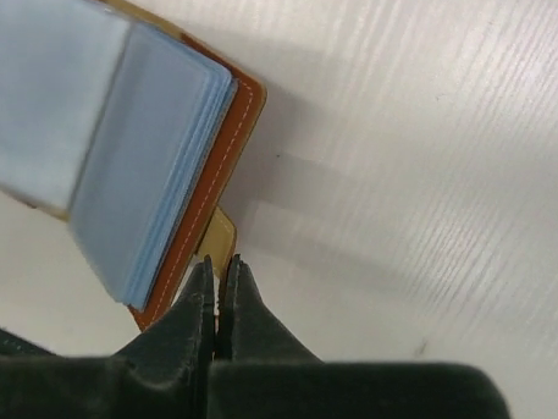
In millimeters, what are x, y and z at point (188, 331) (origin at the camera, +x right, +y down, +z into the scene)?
(-17, 23, 90)

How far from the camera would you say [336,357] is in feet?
0.722

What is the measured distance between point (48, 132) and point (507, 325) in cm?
20.9

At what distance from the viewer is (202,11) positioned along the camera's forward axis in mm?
191

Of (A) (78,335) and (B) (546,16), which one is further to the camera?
(A) (78,335)

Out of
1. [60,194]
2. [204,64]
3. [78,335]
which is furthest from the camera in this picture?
[78,335]

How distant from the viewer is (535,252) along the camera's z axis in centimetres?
19.5

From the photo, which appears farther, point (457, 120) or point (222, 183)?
point (457, 120)

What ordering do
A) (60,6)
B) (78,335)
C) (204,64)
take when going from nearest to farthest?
(204,64), (60,6), (78,335)

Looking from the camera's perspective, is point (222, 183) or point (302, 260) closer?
point (222, 183)

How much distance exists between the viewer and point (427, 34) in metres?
0.181

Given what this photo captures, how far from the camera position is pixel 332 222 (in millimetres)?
204

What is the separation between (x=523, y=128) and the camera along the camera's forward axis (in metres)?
0.184

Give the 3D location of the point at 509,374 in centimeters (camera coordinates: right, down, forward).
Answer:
(9.8, 7.0, 20.9)

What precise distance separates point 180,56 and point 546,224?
0.496ft

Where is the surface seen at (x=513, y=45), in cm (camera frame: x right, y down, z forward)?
(8.4, -5.9, 17.7)

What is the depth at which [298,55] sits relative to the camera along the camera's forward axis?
7.45 inches

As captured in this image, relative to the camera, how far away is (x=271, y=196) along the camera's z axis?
20.5cm

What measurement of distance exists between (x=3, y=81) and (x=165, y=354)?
6.57 inches

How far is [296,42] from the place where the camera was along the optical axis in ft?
0.617

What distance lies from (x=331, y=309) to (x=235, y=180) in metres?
0.071

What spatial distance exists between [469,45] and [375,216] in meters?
0.073

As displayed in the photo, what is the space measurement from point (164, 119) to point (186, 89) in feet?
0.046
